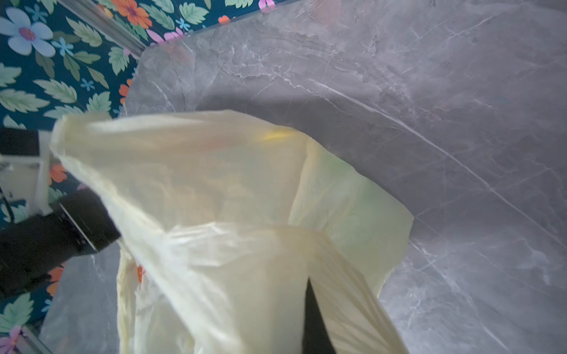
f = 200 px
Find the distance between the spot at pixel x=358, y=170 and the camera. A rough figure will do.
26cm.
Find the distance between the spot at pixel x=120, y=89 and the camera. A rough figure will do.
61cm.
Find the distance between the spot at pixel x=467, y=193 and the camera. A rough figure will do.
21cm.
